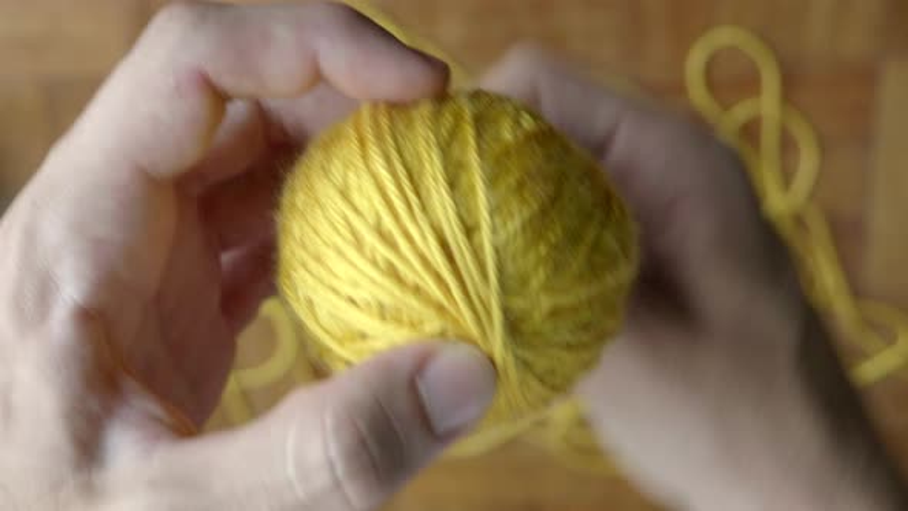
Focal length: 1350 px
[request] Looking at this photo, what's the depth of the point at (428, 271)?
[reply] ~23.7 centimeters.
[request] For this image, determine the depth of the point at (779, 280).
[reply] ~29.5 centimeters.
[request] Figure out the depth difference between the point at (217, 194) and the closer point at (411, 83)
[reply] ~4.5 centimeters.
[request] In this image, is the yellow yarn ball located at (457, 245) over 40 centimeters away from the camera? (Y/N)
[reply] N.
